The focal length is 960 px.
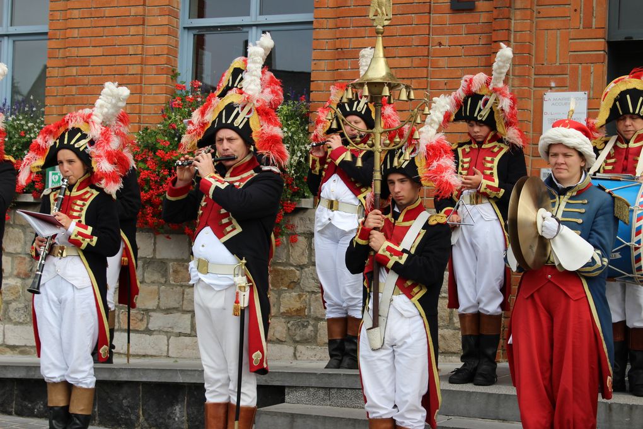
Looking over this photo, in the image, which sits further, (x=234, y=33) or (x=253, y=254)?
(x=234, y=33)

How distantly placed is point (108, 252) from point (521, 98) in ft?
11.8

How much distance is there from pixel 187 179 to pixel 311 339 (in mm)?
3023

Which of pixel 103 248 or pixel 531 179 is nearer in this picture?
pixel 531 179

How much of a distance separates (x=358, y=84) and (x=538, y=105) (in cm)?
278

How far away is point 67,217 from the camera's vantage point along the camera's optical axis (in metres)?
6.32

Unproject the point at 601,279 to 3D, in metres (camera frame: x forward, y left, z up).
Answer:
(5.23, -1.52, -0.35)

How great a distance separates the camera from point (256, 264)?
5.89 meters

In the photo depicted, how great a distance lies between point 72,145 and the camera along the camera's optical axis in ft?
21.2

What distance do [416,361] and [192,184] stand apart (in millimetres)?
2514

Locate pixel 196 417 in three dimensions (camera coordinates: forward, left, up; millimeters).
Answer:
(7172, 928, -1511)

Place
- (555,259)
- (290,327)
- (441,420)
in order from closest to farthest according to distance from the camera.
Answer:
(555,259), (441,420), (290,327)

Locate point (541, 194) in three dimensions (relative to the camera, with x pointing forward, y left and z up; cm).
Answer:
(517, -118, 11)

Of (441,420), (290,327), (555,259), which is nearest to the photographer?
(555,259)

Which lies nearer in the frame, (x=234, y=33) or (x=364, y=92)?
(x=364, y=92)

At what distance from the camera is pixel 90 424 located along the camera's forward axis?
7527mm

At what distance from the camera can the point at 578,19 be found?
7895 millimetres

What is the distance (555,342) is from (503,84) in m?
2.22

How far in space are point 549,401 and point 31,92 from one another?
25.1 ft

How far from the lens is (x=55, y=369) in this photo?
6297 mm

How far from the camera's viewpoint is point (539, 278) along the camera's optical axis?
5.24 metres

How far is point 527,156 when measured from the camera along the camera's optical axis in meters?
7.94

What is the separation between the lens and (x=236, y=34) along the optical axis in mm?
9773
